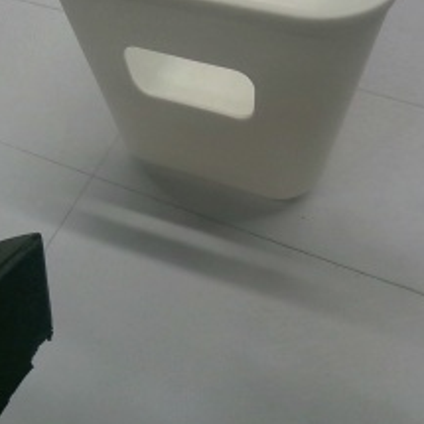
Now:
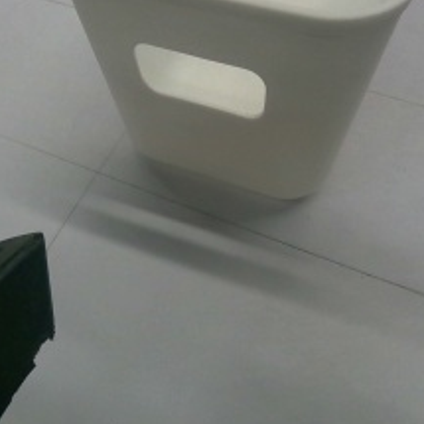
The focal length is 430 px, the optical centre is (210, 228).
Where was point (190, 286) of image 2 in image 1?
[185, 288]
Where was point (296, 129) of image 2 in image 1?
[287, 129]
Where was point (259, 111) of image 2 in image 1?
[249, 112]
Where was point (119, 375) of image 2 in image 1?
[115, 378]
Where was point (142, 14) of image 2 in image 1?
[131, 17]
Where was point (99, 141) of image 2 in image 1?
[94, 144]
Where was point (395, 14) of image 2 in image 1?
[380, 13]
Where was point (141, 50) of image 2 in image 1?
[131, 53]
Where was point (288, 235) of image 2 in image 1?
[283, 235]
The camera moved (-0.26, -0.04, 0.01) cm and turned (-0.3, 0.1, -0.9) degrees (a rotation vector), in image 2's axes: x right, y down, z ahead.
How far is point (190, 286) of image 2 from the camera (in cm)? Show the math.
Same point in image 1: (185, 288)
Lens distortion: small
Corrected for the turn = (185, 288) rotated by (0.3, -0.1, 0.9) degrees = (183, 285)
Disparity in x = 183 − 190 = -7 px, too small to triangulate
Depth by eye ≈ 16.9 cm
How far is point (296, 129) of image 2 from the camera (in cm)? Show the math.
Same point in image 1: (287, 129)
Lens distortion: small
Corrected for the turn = (287, 129) rotated by (0.3, -0.1, 0.9) degrees = (288, 128)
Disparity in x = 288 − 296 = -8 px, too small to triangulate
Depth by eye ≈ 13.2 cm
